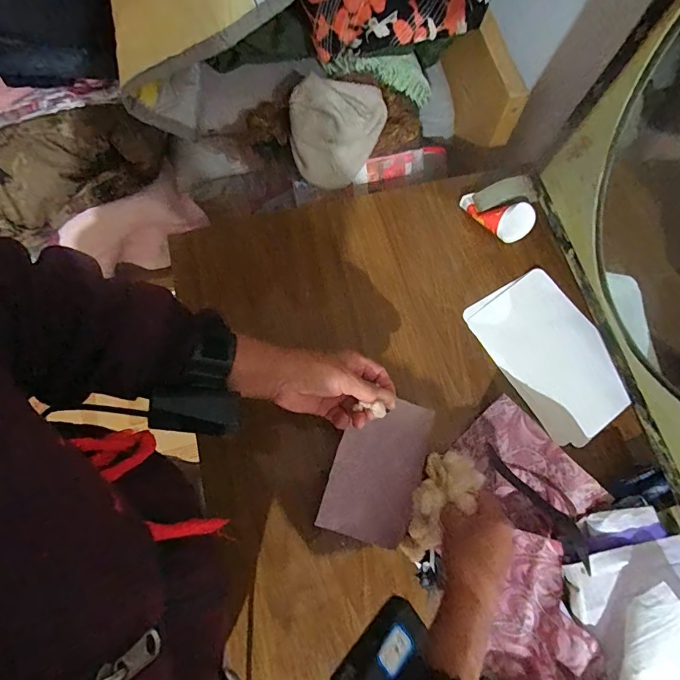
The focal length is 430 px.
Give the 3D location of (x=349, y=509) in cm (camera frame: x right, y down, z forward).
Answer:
(1.1, 18.0, 45.6)

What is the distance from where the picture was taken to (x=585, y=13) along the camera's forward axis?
51.2 centimetres

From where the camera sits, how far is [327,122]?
1.852 feet

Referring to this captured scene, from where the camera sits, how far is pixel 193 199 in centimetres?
72.2

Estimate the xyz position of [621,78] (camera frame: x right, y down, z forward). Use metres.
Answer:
(0.264, -0.245, 0.390)

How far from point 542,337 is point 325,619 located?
1.308 ft

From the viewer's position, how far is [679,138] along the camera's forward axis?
0.894 meters

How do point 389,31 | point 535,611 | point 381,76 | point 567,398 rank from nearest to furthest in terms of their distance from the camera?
point 535,611, point 567,398, point 389,31, point 381,76

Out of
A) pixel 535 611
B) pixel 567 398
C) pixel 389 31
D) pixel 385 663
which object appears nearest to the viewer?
pixel 385 663

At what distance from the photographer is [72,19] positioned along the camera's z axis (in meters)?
0.526

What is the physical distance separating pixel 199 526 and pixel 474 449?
0.992 ft

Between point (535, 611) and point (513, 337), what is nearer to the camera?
point (535, 611)

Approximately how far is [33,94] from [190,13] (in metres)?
0.269

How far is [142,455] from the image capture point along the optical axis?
1.088ft

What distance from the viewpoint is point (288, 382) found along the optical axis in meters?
0.389

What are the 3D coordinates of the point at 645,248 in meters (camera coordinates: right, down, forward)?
(0.414, -0.124, 0.566)

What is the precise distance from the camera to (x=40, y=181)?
0.612m

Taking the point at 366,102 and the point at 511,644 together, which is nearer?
the point at 511,644

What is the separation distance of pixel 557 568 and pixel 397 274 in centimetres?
35.9

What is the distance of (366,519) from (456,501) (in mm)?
100

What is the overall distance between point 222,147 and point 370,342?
39.3 centimetres

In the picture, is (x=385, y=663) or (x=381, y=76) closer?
(x=385, y=663)

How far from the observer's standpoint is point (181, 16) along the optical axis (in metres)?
0.491
